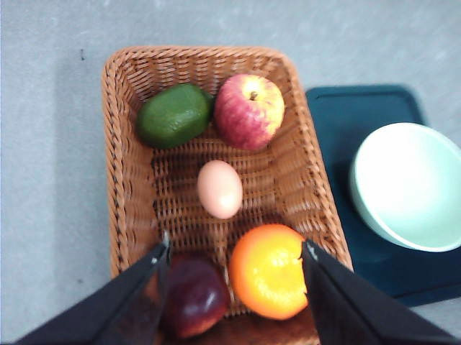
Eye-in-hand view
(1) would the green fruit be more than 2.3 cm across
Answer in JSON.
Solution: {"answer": true}
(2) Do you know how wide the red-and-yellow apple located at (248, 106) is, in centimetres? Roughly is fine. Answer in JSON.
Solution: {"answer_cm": 7}
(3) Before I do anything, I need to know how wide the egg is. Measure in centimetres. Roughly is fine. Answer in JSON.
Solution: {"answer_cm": 4}
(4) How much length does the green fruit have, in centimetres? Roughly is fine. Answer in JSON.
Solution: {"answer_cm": 8}
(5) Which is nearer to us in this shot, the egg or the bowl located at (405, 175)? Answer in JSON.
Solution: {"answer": "egg"}
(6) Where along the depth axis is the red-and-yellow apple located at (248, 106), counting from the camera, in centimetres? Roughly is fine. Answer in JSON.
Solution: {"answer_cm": 31}
